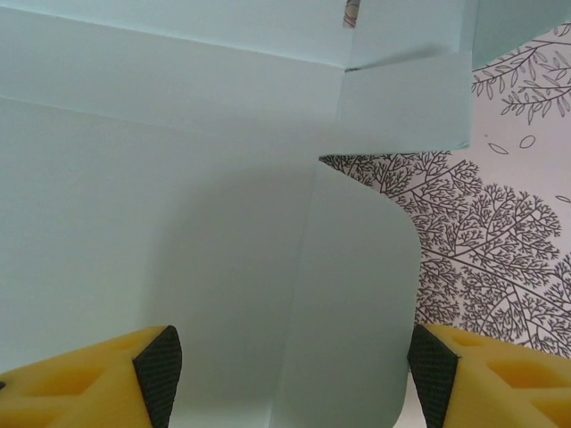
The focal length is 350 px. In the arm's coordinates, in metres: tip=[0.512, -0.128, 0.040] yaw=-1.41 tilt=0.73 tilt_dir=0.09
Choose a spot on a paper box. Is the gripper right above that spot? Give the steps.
Paper box: at (167, 195)
Where the gripper would land: (291, 336)
Gap right in the image ≈ -0.044 m
Gap up in the image ≈ 0.049 m
Image right, in the arm's axes = (cos(yaw), sin(yaw)) = (cos(-1.41), sin(-1.41)) = (0.160, -0.987)
Image up, in the arm's axes = (-sin(yaw), cos(yaw)) = (0.987, 0.160)
Move = gap right × image right + gap up × image up = -0.044 × (0.160, -0.987) + 0.049 × (0.987, 0.160) = (0.041, 0.051) m
Target = tip + move = (0.512, -0.128) + (0.041, 0.051) = (0.553, -0.077) m
Length of the move = √(0.041² + 0.051²) = 0.065 m
Lined up (within 0.02 m)? 0.065 ≥ 0.02, so no
